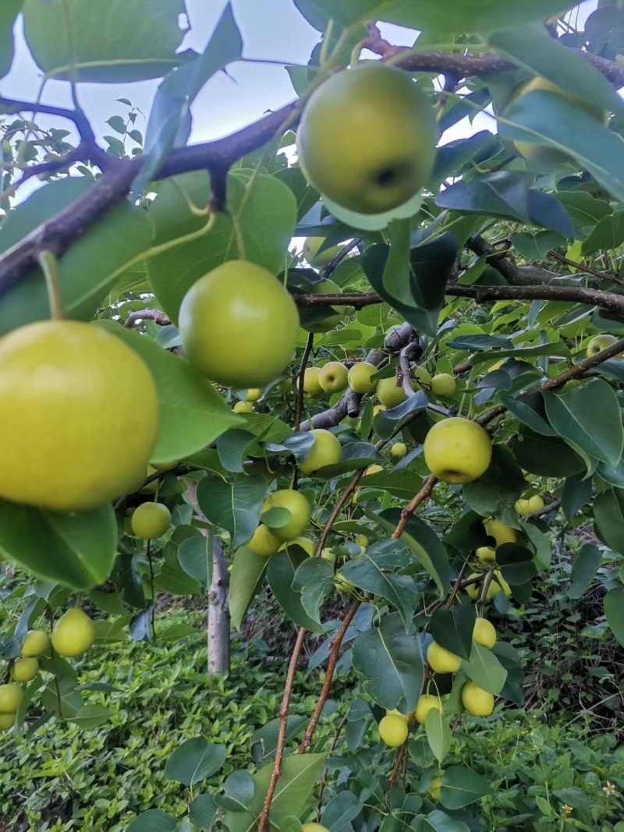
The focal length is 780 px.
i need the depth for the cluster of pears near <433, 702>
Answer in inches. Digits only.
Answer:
51.2
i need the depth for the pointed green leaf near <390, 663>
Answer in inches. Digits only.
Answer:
42.8
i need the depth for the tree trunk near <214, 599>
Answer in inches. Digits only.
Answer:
109.2
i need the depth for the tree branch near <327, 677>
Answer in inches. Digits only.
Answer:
40.6
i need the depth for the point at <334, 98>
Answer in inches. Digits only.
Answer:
23.8
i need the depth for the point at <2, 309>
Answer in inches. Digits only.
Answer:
23.9
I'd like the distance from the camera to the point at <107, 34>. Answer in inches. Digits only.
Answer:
25.2
